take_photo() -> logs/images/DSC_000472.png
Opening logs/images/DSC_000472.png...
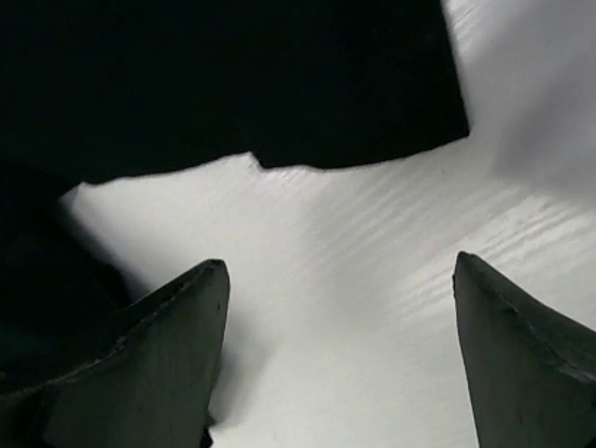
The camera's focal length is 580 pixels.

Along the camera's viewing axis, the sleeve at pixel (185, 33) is 7.0 inches out.
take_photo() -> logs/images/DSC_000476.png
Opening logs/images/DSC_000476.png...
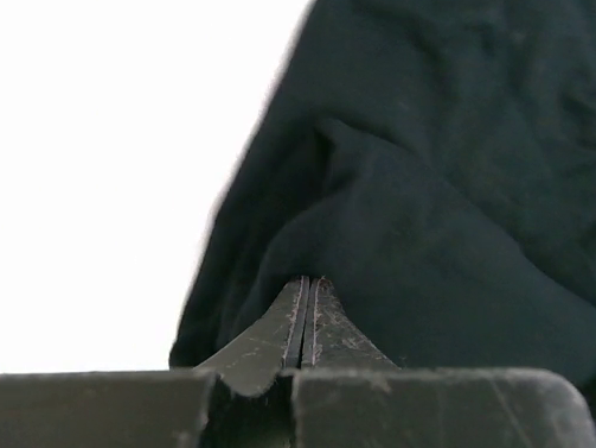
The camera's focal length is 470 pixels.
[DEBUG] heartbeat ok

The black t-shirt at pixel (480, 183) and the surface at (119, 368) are 6.8 inches apart.
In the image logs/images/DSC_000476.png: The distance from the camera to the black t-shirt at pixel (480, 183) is 8.4 inches.
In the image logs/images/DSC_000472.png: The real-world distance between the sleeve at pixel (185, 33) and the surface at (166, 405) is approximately 4.6 inches.
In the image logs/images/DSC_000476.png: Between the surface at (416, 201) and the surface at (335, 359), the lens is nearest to the surface at (335, 359).
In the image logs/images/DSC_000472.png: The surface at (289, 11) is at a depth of 6.3 inches.
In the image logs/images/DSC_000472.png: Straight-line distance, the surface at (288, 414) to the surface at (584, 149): 6.9 inches.
